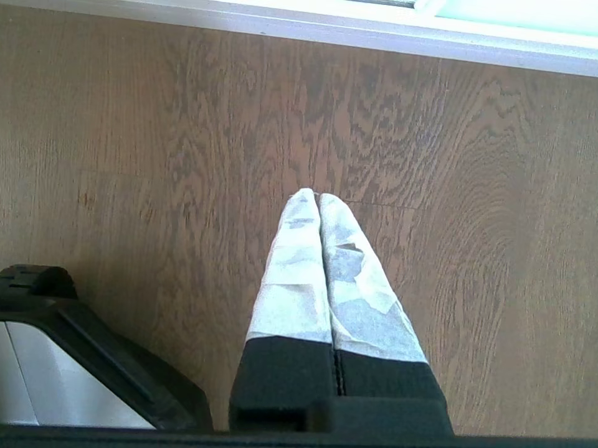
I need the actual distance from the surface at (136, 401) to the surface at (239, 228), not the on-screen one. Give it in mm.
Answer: About 264 millimetres.
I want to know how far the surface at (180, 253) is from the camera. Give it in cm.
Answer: About 58 centimetres.
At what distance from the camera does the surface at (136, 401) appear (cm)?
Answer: About 40 centimetres.
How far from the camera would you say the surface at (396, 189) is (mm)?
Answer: About 587 millimetres.
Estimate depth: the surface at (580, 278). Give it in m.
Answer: About 0.61 metres.
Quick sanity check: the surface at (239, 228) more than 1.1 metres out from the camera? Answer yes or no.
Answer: No.
